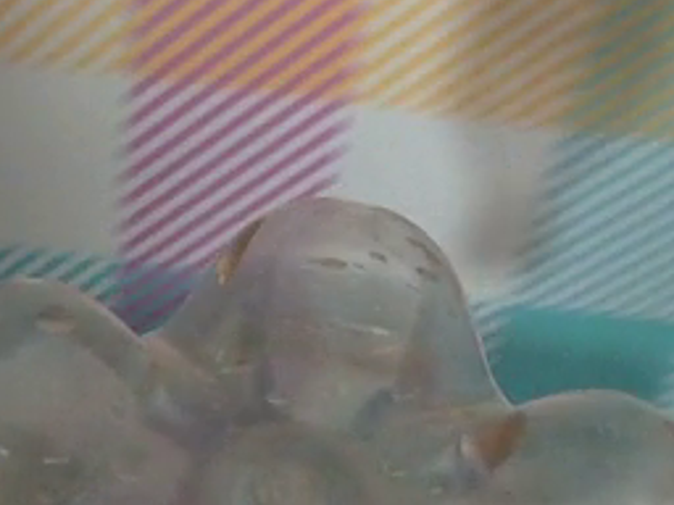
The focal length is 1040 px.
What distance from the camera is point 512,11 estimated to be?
0.396 meters

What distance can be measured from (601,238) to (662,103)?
6.5cm

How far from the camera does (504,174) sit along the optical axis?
0.435 metres

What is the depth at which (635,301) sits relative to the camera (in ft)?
1.552

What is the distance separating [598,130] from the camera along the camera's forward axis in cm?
42.6

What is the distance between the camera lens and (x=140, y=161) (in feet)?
1.397

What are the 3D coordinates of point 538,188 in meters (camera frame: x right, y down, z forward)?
(0.083, -0.027, 0.440)

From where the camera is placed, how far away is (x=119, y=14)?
0.391 m

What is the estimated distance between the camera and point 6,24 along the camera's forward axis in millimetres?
391

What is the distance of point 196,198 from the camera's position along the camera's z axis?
43.6 centimetres

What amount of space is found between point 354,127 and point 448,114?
3.8cm

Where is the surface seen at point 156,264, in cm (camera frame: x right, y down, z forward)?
(-8.0, 0.5, 45.4)

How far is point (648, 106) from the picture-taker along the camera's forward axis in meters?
0.420

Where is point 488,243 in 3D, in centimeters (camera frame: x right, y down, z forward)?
(6.5, -0.4, 45.4)
